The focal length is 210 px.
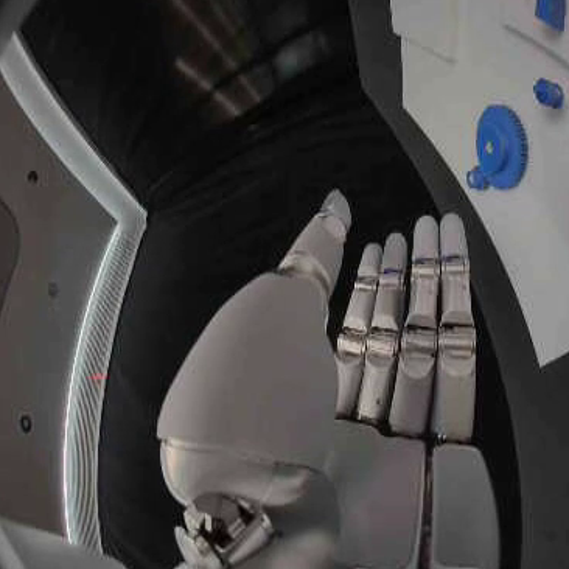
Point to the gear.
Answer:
(499, 145)

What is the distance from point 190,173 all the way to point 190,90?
0.565 metres

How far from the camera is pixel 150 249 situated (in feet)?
4.967

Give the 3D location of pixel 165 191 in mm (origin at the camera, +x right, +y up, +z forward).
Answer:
(-1040, 638, 1619)

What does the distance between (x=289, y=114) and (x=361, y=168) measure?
0.645m

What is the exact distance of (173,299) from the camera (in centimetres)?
116.3

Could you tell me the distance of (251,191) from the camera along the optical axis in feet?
3.840

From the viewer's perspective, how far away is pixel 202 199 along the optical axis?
138.8 cm

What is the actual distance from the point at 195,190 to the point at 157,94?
632 millimetres

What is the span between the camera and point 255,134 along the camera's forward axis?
1.295 m

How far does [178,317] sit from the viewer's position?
43.02 inches

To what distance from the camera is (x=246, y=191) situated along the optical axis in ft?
3.910

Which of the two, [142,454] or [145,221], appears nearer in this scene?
[142,454]

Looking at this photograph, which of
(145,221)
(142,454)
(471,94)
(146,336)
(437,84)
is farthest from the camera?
(145,221)

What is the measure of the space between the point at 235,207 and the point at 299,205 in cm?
41.6

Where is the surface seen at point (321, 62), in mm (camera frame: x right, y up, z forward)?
(173, 1023, 945)

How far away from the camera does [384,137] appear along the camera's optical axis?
909 mm

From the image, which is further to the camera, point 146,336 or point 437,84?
point 146,336
